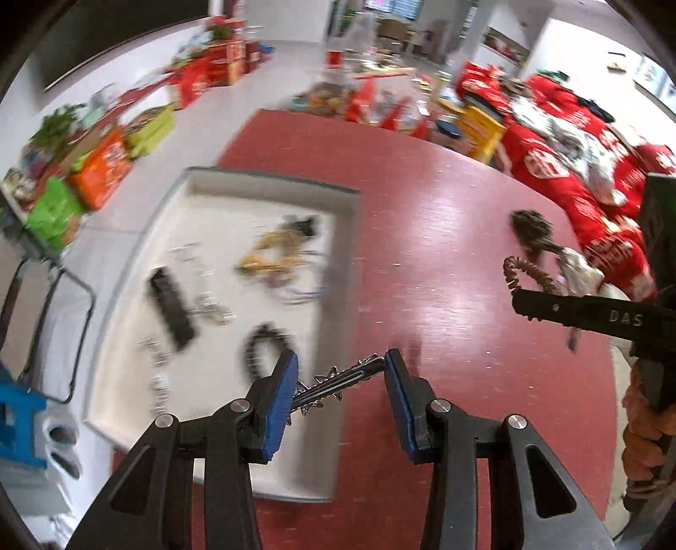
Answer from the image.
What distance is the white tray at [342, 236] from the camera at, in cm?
~27.4 centimeters
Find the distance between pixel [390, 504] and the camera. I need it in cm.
~16.2 centimeters
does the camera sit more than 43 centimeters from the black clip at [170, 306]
Nope
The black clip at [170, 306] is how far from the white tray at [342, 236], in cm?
~18.6 centimeters
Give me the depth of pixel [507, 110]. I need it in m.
~1.300 meters
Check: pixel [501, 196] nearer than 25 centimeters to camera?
Nope
